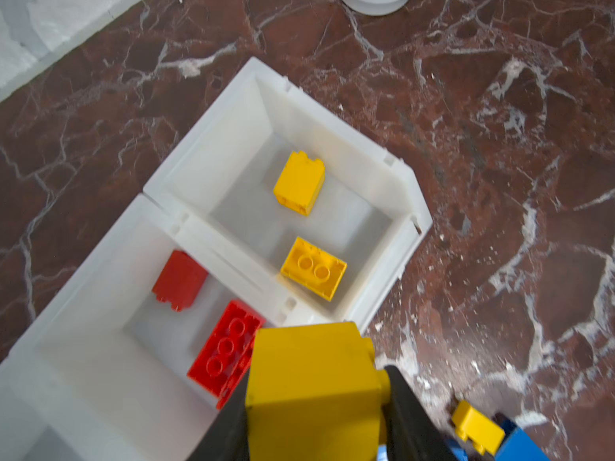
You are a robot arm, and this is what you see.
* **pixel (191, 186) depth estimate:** 21 cm
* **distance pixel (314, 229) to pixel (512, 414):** 23 cm
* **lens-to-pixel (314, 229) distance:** 25 cm
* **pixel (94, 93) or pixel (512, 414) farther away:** pixel (94, 93)
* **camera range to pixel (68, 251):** 27 cm
